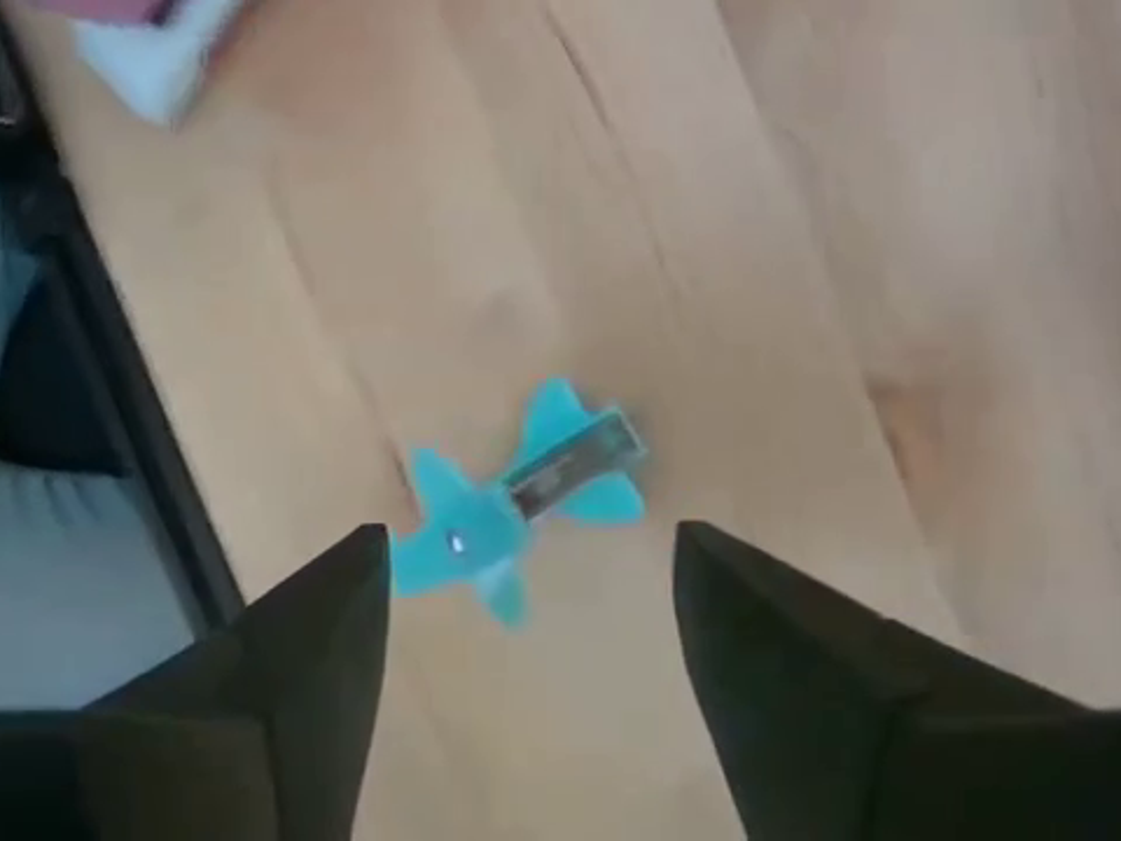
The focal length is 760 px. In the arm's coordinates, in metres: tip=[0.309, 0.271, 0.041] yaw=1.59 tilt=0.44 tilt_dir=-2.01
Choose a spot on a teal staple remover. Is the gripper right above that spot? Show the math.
Teal staple remover: at (514, 501)
Going straight down, the gripper lands at: (613, 479)
Error right in the picture ≈ -0.020 m
Error up in the picture ≈ -0.006 m
Picture right, in the arm's axes = (cos(yaw), sin(yaw)) = (cos(1.59), sin(1.59)) = (-0.019, 1.000)
Picture up, in the arm's axes = (-sin(yaw), cos(yaw)) = (-1.000, -0.019)
Move = error right * picture right + error up * picture up = -0.020 * (-0.019, 1.000) + (-0.006) * (-1.000, -0.019) = (0.006, -0.020) m
Goal = tip + move = (0.309, 0.271) + (0.006, -0.020) = (0.315, 0.251) m
Length of the move = sqrt(0.006^2 + (-0.020)^2) = 0.021 m
Lined up (within 0.02 m)? 0.021 >= 0.02, so no
